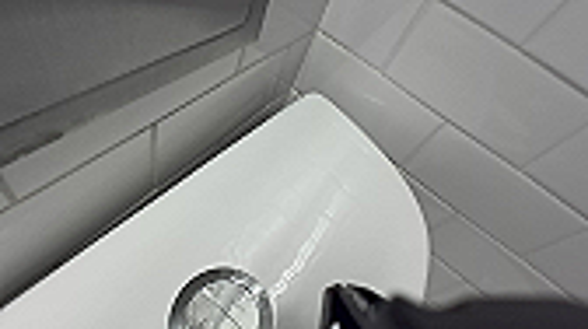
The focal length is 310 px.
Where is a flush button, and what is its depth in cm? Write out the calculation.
Pixel: (222, 306)
Edge pixels: (176, 297), (267, 297)
Size in pixels = 267 − 176 = 91 px
Physical size ≈ 5.7 cm
Distance = focal length × physical size ÷ size in pixels = 310 × 5.7 ÷ 91 = 19.4 cm
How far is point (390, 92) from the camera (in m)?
0.34
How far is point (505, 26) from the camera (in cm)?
25.1
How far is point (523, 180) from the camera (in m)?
0.30
